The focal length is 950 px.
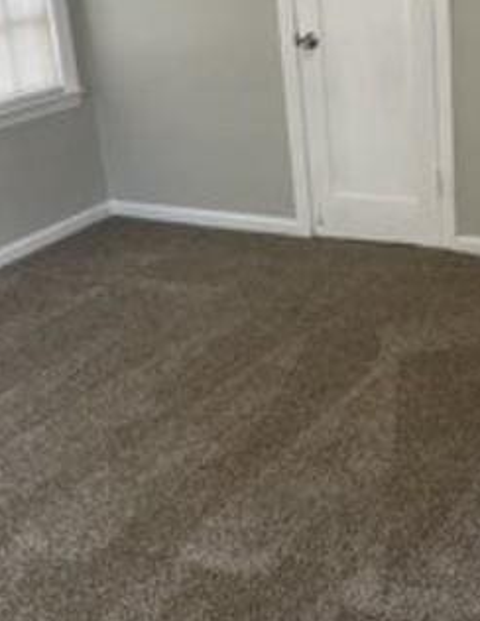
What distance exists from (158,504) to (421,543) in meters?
0.70

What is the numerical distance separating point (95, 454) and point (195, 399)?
0.38 meters

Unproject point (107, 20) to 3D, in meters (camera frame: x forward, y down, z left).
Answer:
(4.54, -1.42, 0.65)

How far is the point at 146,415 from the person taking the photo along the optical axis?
302 centimetres

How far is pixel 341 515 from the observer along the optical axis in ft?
8.02

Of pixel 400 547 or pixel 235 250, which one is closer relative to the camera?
pixel 400 547

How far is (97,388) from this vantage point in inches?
127

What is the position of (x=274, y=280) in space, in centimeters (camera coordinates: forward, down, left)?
(393, -13, -14)

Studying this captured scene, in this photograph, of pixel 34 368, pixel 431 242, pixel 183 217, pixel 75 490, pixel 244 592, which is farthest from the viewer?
pixel 183 217

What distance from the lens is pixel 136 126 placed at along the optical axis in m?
4.69

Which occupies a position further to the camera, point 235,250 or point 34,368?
point 235,250

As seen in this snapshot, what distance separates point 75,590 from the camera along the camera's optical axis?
2304 mm

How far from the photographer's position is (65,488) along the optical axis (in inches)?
107

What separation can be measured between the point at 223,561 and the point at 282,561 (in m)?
0.14

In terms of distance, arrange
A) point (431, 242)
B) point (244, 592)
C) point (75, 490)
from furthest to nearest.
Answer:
point (431, 242) > point (75, 490) > point (244, 592)

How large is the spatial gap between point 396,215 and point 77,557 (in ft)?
7.31

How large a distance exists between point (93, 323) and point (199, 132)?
4.06 feet

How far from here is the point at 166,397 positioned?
10.2 feet

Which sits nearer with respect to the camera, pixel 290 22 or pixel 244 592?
pixel 244 592

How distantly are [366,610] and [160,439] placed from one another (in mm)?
946

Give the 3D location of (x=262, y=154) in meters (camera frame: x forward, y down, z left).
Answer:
(4.35, -0.72, -0.10)

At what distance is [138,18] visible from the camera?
443 cm

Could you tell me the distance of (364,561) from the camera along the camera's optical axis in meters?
2.28
